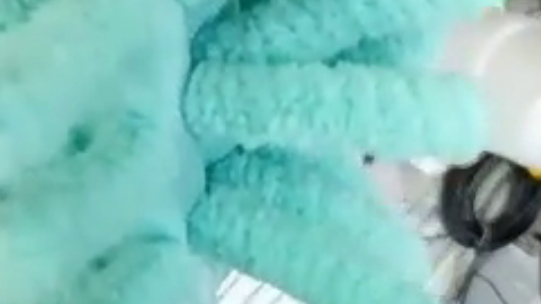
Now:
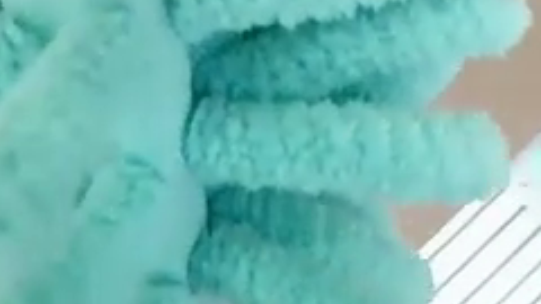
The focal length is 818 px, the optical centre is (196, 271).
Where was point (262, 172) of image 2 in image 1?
moved
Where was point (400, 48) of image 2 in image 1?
moved
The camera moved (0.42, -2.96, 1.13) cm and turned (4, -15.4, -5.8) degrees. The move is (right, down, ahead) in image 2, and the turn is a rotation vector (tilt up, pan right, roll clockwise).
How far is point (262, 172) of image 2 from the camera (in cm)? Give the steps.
In image 1: it moved, so can't triangulate
Depth by eye ≈ 9.0 cm
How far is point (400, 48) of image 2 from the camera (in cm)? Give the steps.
In image 1: it moved, so can't triangulate
Depth by eye ≈ 8.9 cm
